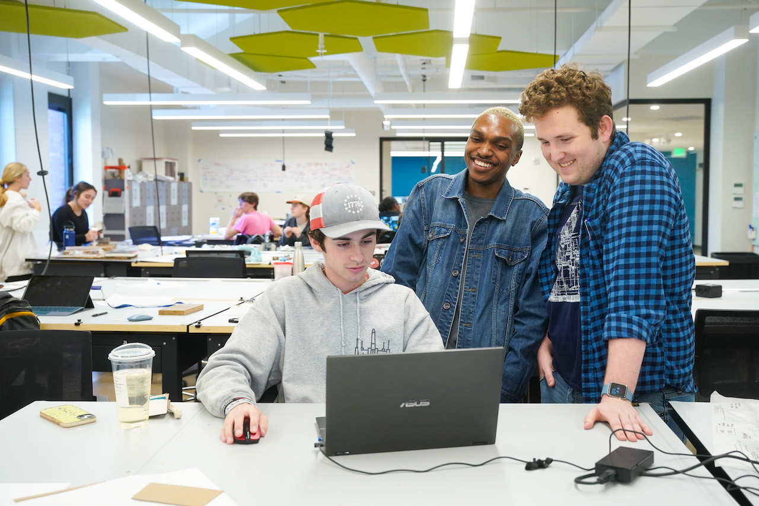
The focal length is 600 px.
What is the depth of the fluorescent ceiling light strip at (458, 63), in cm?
501.6
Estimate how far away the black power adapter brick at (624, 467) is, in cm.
118.1
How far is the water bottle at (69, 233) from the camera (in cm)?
617.2
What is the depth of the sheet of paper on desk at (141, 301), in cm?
315.2
